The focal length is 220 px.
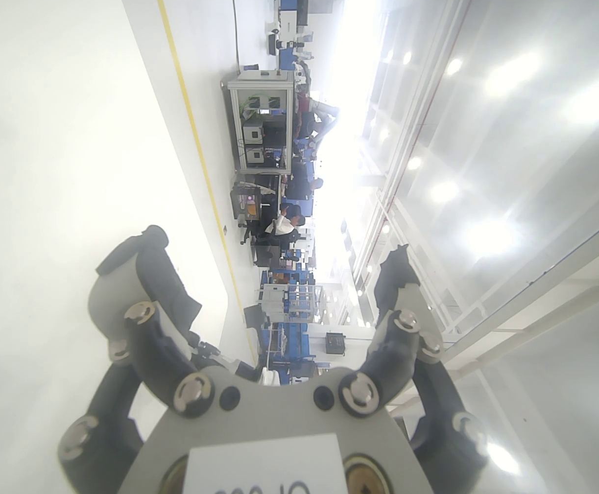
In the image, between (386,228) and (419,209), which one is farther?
(386,228)

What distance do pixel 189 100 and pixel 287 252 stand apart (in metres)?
3.999

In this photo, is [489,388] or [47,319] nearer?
[47,319]

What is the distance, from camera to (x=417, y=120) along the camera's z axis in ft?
16.402

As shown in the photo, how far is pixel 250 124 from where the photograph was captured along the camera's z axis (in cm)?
273.8

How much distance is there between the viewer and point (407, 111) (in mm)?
5121

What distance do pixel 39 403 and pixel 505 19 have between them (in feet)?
18.746

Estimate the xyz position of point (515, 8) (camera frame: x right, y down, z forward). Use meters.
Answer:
(2.998, -3.348, 3.237)

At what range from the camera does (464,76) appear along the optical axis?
4028 mm

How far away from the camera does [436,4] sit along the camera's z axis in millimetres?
4335

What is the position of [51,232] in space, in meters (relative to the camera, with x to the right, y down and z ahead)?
(-0.276, -0.017, 0.220)

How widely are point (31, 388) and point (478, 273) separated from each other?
5210 mm

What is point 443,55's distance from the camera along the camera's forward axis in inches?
168.64

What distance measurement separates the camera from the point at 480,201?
393.0 centimetres

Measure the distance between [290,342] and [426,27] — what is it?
24.207 feet

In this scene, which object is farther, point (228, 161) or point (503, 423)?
point (503, 423)

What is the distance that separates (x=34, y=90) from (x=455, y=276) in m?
5.574

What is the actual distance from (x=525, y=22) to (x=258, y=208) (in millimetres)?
4370

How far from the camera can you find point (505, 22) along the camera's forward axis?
132.50 inches

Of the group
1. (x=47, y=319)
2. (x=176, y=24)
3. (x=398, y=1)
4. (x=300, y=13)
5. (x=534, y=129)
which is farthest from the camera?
(x=398, y=1)

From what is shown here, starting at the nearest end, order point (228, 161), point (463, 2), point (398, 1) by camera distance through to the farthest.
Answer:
point (228, 161) → point (463, 2) → point (398, 1)

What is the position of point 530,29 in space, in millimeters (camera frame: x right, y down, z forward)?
(3029, -2894, 3090)

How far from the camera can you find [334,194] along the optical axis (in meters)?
6.189
